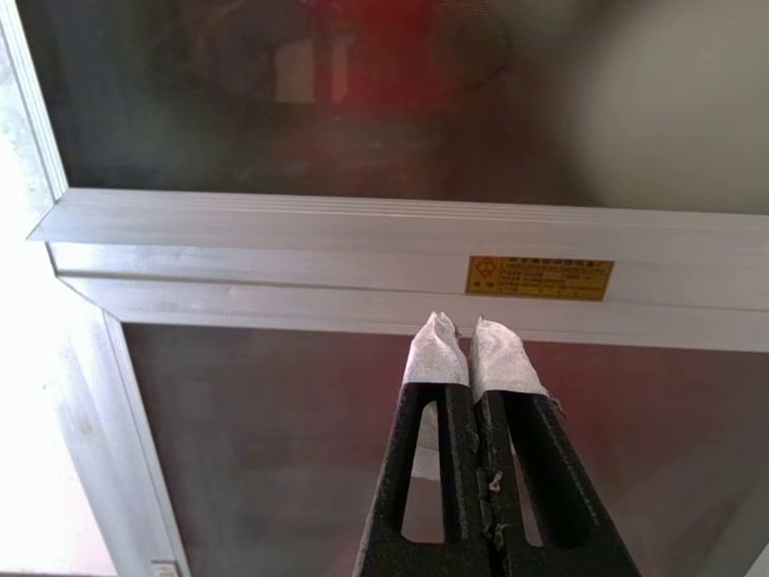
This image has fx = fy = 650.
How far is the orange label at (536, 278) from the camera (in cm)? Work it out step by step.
Actual size ≈ 8.6 cm
Edge pixels: (467, 276), (608, 281)
Size in pixels = √((608 − 467)² + (281 − 276)²) = 141 px
Distance from the camera = focal length × actual size / size in pixels = 650 × 8.6 / 141 = 39.6 cm
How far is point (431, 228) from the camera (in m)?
0.376
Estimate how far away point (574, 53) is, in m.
0.322
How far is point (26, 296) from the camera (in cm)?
41.9
